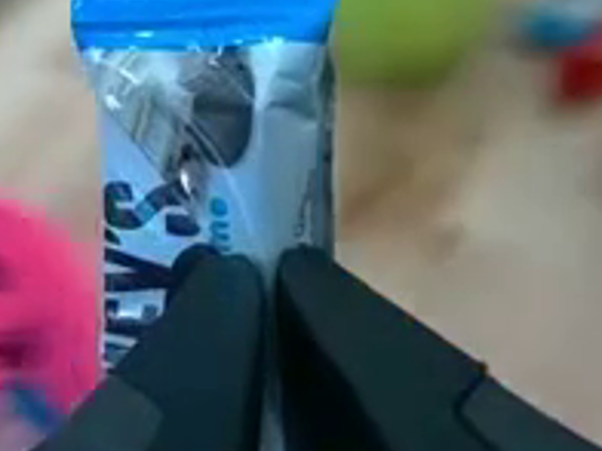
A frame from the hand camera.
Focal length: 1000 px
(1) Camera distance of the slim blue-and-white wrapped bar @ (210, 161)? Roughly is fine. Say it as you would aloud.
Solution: eleven centimetres
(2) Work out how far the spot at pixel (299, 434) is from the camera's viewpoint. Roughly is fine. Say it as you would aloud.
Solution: nine centimetres
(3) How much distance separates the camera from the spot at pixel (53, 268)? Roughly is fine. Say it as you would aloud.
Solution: thirty-one centimetres
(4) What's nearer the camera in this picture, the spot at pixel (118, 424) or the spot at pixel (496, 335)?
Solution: the spot at pixel (118, 424)
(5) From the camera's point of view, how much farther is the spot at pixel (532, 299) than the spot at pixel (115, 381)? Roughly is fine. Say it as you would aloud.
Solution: thirty-five centimetres
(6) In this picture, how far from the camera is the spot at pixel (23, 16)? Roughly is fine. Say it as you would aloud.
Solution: fifty-two centimetres
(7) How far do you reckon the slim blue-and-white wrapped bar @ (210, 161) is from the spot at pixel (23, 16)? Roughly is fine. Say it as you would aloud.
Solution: forty-four centimetres
